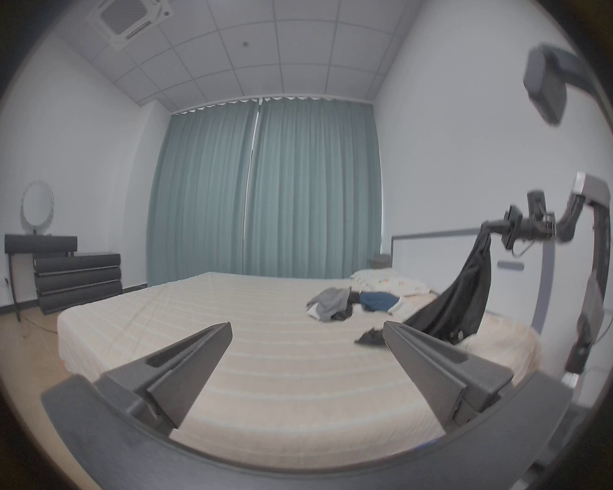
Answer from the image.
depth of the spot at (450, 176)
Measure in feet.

~2.8 ft

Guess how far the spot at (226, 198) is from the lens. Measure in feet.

~6.3 ft

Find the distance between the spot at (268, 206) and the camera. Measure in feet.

~6.4 ft

